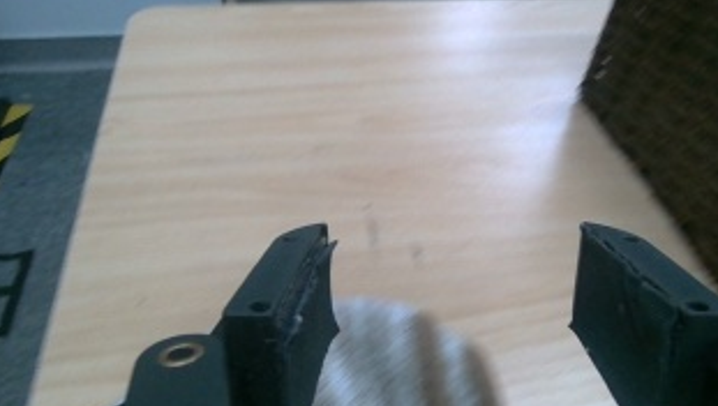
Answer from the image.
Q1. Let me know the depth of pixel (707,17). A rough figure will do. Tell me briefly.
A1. Approximately 10 inches.

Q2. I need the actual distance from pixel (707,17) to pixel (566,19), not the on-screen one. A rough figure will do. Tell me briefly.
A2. About 9 inches apart.

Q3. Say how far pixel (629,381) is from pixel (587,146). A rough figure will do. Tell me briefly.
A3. 11 inches or so.

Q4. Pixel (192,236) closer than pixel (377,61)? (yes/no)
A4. yes

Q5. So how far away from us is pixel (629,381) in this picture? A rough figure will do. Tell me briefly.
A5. Depth: 3 inches.

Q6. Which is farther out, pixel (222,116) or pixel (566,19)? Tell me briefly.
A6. It would be pixel (566,19).

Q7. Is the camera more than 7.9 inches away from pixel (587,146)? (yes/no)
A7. yes

